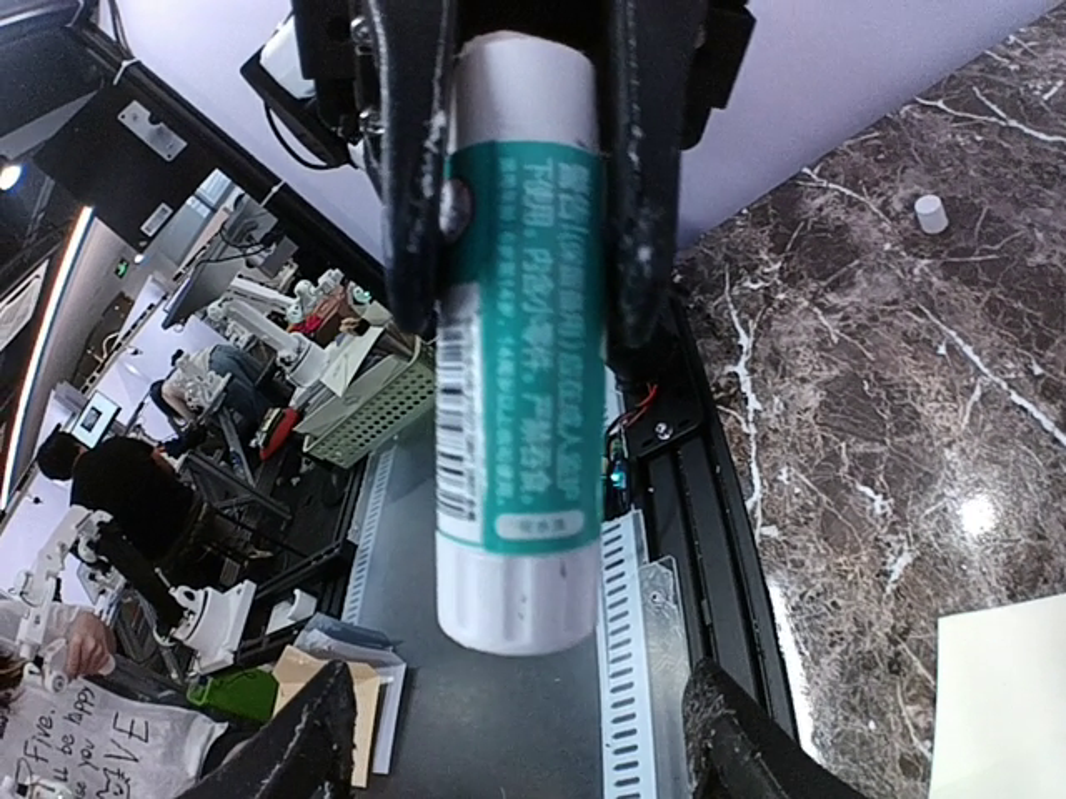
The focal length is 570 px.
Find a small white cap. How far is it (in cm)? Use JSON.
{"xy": [930, 212], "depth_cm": 34.7}
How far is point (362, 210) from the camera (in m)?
0.643
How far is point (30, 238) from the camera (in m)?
3.203
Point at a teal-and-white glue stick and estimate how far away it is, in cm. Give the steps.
Location: (520, 340)
Endpoints: (438, 344), (602, 344)
Apparent size = 602 - 438 = 164 px
True size: about 2.0 cm
Depth = focal length * true size / apparent size = 570 * 2.0 / 164 = 7.0 cm
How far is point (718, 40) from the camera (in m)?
0.106
